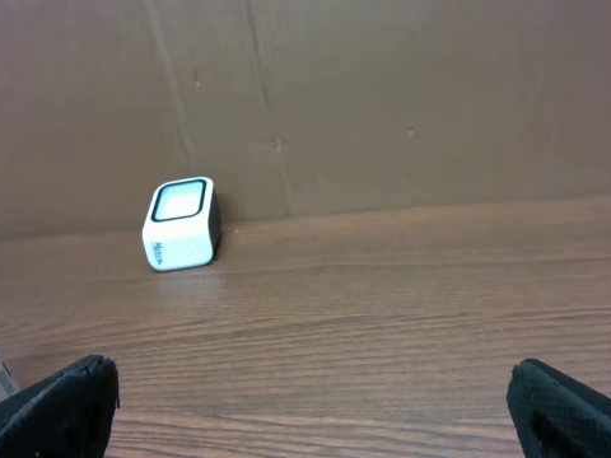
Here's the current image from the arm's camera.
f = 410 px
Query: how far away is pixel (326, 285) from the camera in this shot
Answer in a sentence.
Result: It's roughly 472mm from the lens.
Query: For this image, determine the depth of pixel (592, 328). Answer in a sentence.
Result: It's roughly 344mm from the lens.
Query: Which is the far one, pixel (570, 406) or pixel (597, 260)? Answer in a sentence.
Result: It would be pixel (597, 260).
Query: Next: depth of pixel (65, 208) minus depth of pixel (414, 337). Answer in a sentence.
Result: It's 369mm deeper.
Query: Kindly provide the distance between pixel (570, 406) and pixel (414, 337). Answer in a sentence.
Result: That's roughly 312mm.
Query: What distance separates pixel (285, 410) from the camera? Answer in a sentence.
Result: Its depth is about 323mm.
